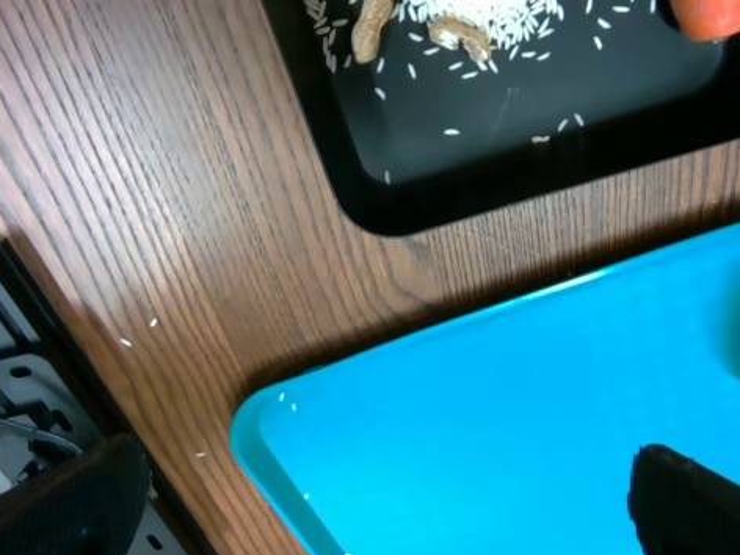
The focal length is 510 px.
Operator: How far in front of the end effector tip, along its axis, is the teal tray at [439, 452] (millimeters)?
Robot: 178 mm in the pointing direction.
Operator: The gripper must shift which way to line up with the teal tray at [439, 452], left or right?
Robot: Right, as far as I can tell.
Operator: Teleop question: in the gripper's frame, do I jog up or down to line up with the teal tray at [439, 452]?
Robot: Go down.
